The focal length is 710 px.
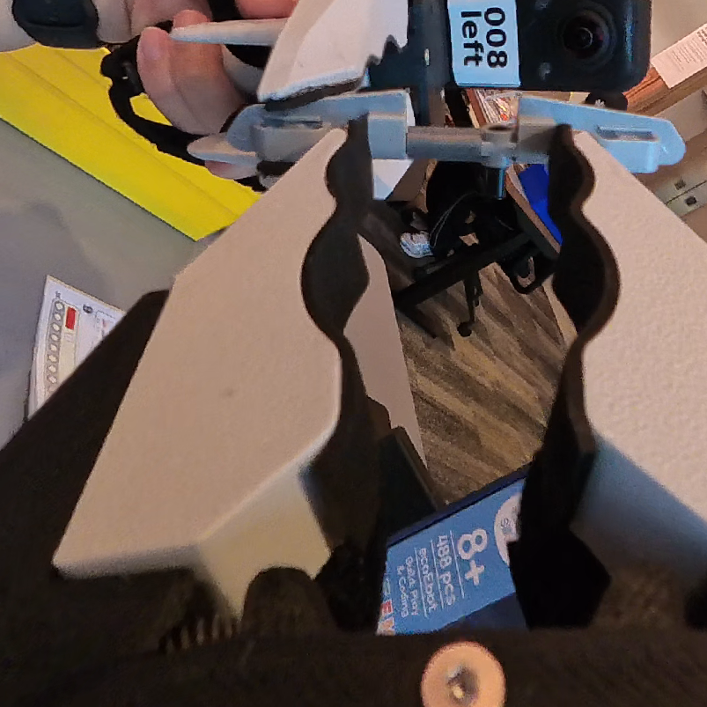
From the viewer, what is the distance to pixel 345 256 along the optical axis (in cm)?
10.4

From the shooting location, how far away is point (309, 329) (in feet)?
0.293

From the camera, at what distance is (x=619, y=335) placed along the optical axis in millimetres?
82

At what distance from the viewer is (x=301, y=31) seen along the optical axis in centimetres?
15.0

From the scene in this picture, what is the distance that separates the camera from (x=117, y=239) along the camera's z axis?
56.8cm
